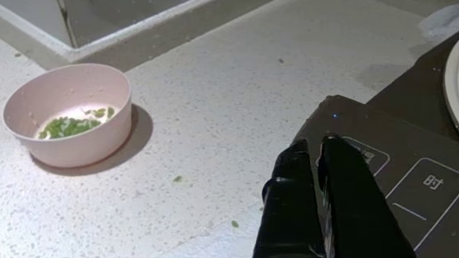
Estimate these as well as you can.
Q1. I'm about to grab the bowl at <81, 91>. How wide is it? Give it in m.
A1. 0.119

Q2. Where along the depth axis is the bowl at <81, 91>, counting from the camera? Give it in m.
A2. 0.520

